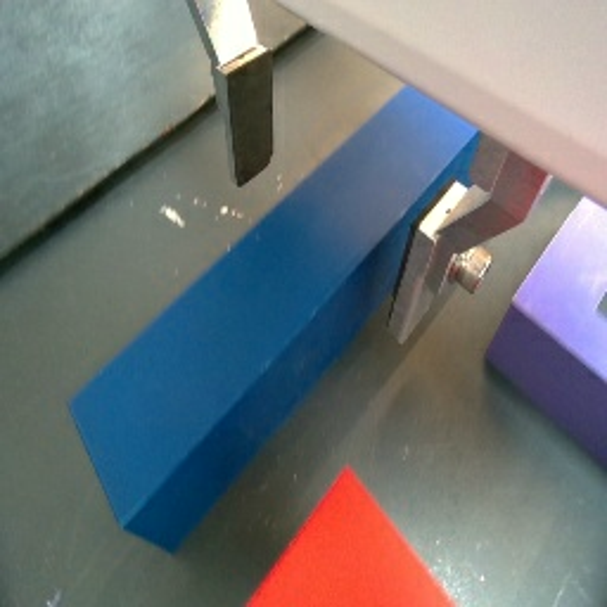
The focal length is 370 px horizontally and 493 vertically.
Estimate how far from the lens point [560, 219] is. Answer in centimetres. 17.5 cm
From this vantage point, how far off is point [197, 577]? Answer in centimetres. 12.3 cm
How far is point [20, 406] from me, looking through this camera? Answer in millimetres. 155 mm
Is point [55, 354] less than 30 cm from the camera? Yes
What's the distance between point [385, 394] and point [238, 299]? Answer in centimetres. 6.4 cm
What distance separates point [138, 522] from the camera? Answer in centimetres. 10.1 cm
